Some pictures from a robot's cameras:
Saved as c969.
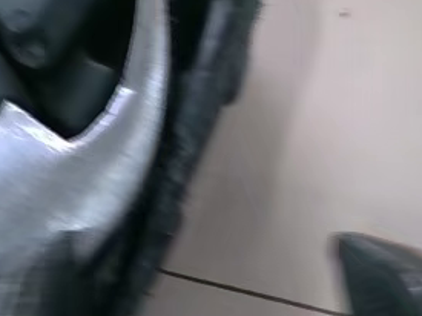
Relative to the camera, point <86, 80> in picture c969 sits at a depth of 11.6 centimeters.
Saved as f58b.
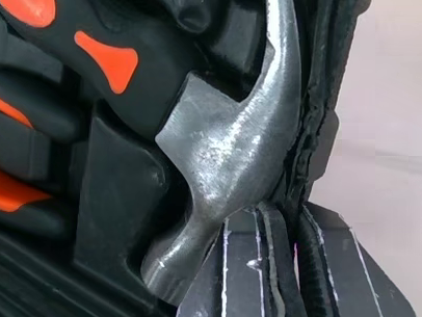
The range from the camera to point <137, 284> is 11.8 centimeters.
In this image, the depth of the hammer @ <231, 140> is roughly 9.4 centimeters.
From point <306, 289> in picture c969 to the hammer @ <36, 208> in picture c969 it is 5.0 centimeters.
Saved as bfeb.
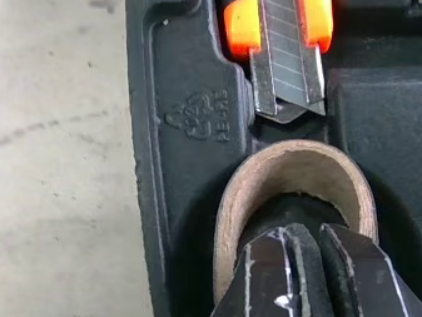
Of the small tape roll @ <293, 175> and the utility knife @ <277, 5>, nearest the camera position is the small tape roll.
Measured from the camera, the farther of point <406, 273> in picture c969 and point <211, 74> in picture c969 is point <211, 74> in picture c969.
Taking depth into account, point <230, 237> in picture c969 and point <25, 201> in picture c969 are 3.9 centimeters apart.
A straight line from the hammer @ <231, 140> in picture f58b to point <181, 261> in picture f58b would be 3.5 centimeters long.
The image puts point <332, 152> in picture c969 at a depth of 12.0 centimeters.
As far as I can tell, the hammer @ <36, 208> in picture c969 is 9.7 centimeters from the camera.
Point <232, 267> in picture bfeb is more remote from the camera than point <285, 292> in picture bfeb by 2.8 centimeters.
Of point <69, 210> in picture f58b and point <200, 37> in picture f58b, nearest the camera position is point <200, 37> in picture f58b.
